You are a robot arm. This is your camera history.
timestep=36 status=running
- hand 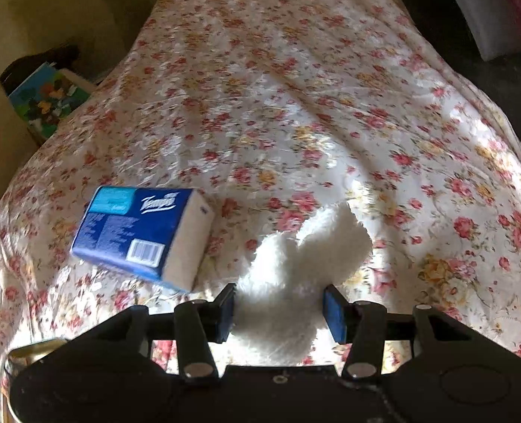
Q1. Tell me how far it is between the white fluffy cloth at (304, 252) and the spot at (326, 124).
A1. 275 millimetres

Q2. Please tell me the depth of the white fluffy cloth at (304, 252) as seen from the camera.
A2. 126 millimetres

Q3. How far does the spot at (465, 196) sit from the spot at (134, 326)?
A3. 304 millimetres

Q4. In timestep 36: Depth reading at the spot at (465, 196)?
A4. 235 millimetres

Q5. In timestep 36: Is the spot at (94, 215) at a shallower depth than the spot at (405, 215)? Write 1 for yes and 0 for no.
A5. 0

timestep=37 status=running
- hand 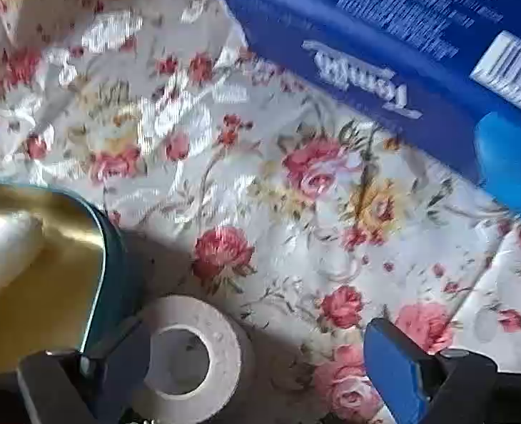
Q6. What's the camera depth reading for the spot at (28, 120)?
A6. 262 millimetres

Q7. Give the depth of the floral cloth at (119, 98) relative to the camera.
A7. 255 millimetres

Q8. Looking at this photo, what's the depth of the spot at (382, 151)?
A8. 217 millimetres

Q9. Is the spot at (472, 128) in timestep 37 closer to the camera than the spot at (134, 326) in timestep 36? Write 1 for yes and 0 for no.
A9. 0

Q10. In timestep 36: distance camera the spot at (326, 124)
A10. 355 millimetres

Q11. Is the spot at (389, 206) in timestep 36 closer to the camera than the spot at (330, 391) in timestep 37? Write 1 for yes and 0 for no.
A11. 0

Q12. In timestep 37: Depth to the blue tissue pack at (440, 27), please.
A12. 163 millimetres

